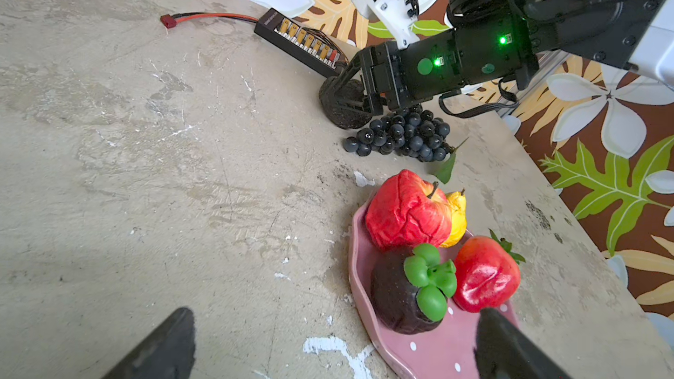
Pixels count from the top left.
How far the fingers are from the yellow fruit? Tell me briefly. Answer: About 25.2 centimeters.
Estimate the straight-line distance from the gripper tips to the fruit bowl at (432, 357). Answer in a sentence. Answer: It measures 21.1 centimeters.
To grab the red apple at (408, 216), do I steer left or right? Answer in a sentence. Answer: I'd say right.
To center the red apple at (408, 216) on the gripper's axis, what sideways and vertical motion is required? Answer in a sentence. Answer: The gripper should go 6.1 centimeters right and 7.8 centimeters down.
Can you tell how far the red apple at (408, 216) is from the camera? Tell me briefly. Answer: 26.5 centimeters from the camera.
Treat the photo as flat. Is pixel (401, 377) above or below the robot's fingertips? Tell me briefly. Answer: Pixel (401, 377) appears below the robot's fingertips in the photo.
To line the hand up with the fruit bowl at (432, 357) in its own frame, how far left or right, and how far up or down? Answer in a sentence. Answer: It's 8.0 centimeters right and 17.0 centimeters down.
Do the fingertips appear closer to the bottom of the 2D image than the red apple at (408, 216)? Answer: Yes.
